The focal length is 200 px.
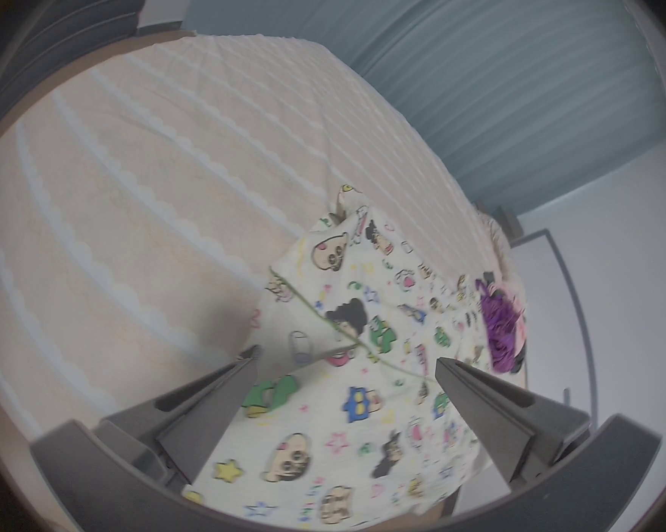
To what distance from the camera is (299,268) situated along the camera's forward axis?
199 millimetres

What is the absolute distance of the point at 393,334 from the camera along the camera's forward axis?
0.823 ft

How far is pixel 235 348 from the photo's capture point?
0.149 meters

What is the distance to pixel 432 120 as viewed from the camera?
1.031 meters

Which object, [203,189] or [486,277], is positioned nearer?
[203,189]

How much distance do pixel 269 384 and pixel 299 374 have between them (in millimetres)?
30

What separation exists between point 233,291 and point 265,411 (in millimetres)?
108

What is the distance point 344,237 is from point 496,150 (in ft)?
5.275

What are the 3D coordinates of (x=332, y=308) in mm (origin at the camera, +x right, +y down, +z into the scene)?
(-1, 46, 212)

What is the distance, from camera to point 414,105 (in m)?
0.989

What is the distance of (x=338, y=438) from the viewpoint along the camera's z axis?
0.158 m

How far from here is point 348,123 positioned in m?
0.432

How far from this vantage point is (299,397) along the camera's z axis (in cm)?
15.9

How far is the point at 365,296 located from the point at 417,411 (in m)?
0.189

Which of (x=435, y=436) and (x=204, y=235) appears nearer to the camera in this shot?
(x=204, y=235)

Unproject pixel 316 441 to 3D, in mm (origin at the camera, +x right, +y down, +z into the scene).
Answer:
(-18, 165, 147)

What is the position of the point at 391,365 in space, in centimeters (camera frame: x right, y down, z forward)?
(7.4, 12.8, 23.0)

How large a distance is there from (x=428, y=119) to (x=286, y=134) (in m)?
1.284

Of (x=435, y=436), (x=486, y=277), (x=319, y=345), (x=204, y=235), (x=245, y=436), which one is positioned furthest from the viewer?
(x=486, y=277)

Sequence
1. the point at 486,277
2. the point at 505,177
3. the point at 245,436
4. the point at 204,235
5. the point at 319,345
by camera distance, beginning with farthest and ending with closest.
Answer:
the point at 505,177, the point at 486,277, the point at 319,345, the point at 204,235, the point at 245,436

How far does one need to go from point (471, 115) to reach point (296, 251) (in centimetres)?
151.6

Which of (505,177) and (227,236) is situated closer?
(227,236)

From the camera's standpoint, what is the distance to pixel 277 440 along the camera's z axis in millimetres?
131
